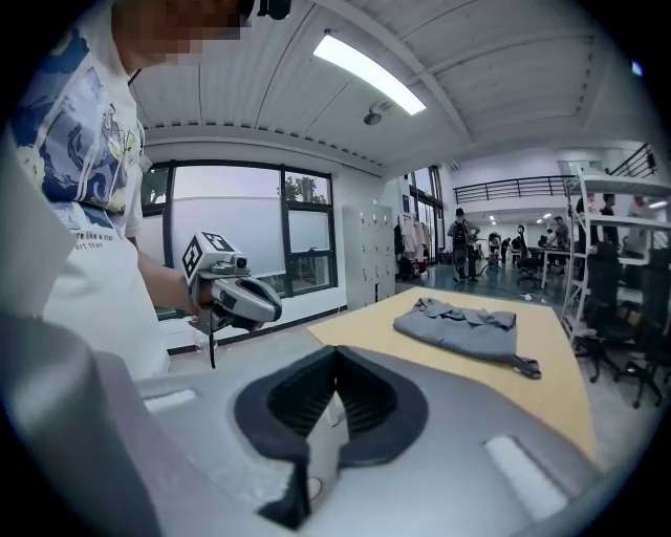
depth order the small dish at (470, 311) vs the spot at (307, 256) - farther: Not in frame.
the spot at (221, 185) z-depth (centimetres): 186
